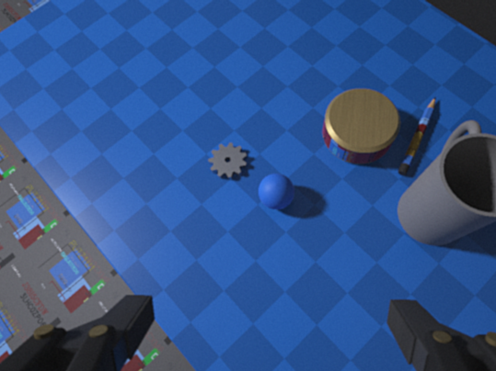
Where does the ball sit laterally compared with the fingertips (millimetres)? right by 3
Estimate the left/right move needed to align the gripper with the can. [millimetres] right by 97
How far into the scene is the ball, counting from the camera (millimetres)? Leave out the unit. 333
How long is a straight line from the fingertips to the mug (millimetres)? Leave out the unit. 301
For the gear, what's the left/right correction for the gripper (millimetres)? left by 53
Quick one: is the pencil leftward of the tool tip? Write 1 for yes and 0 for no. 0
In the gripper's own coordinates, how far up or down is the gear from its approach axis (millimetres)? up by 5
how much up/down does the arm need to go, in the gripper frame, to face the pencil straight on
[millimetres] up by 36
